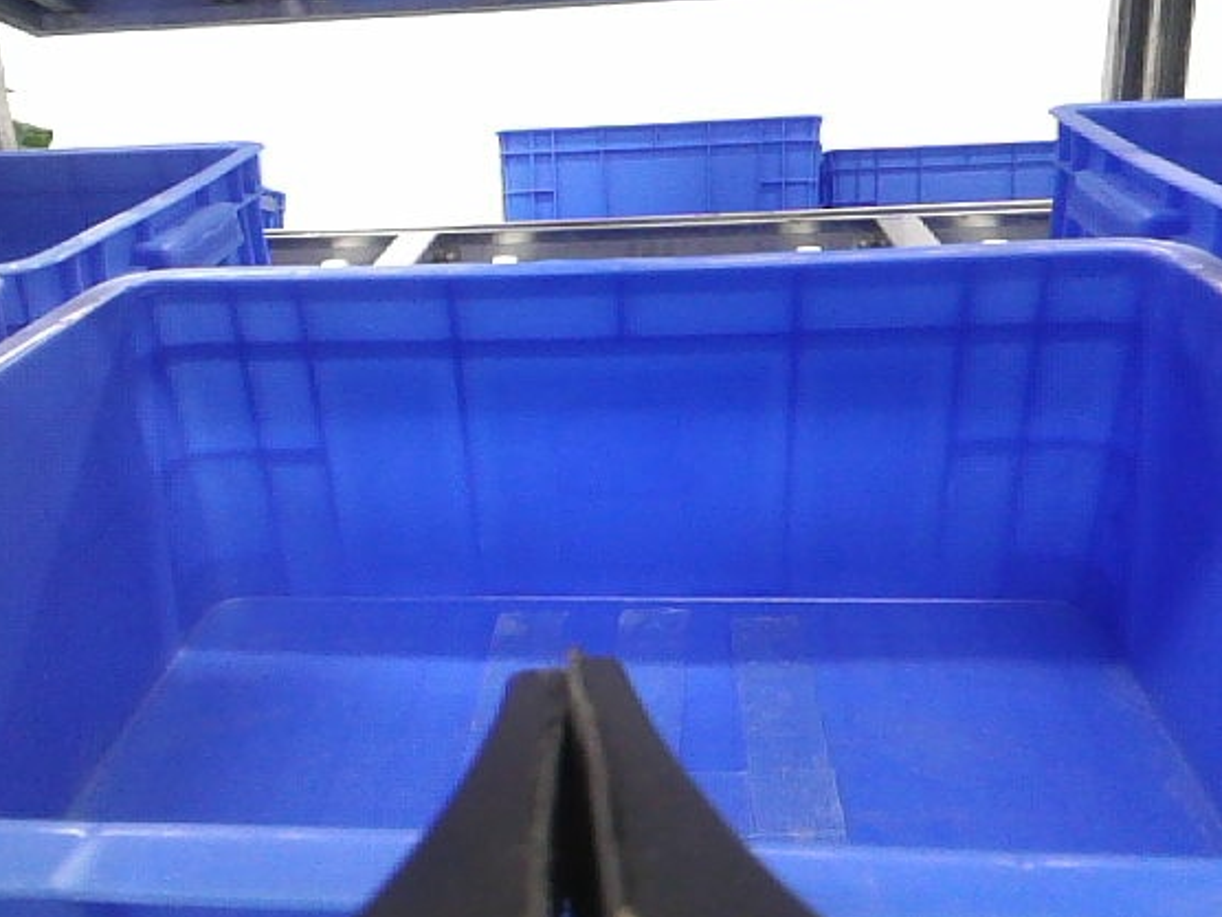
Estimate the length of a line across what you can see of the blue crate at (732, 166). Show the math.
Actual size ≈ 42.1 cm
Edge pixels: (504, 177), (820, 161)
Size in the image = sqrt((820 - 504)^2 + (177 - 161)^2) = 316 px
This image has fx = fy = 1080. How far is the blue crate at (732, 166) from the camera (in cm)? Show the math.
Distance = focal length * actual size / size in the image = 1080 * 42.1 / 316 = 143.9 cm
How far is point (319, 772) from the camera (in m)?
0.411
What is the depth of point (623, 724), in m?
0.098
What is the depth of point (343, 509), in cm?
49.3
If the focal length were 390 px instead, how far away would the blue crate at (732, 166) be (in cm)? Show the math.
Distance = focal length * actual size / size in the image = 390 * 42.1 / 316 = 52.0 cm
